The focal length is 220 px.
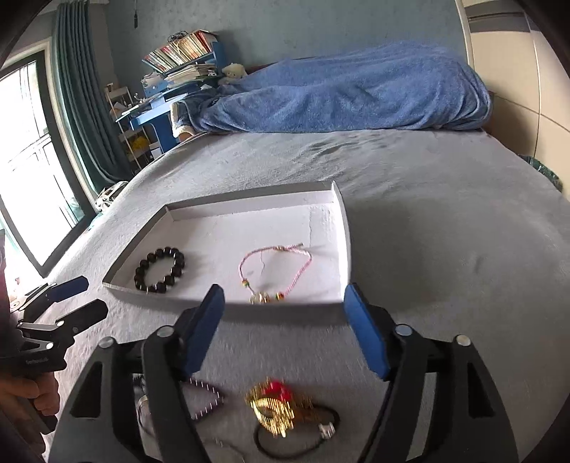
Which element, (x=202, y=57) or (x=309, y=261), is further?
(x=202, y=57)

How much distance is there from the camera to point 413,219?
251 mm

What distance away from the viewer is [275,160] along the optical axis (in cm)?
48.9

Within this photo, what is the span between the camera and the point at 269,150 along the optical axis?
0.574 metres

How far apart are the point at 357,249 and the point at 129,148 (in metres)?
2.264

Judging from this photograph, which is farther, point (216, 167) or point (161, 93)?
point (161, 93)

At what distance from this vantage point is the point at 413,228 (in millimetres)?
239

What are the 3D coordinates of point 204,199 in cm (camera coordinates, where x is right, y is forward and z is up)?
(-12.5, 33.5, 5.4)

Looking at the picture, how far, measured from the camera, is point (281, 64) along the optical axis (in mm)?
868

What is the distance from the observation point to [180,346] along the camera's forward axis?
0.066 meters

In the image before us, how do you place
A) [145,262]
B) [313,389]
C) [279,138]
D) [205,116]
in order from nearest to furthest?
[313,389] → [145,262] → [279,138] → [205,116]

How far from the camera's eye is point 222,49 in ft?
3.818

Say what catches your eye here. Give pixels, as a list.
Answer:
- black bead bracelet [159,270]
- shallow grey tray [228,306]
- pink cord bracelet [275,271]

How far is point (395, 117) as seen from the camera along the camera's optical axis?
60.6cm

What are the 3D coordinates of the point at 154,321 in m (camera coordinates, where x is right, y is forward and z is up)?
(-0.142, 0.200, -0.097)

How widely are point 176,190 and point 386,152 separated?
51.0 centimetres

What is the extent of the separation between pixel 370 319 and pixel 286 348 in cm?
10.4

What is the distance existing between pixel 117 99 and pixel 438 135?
95.90 inches
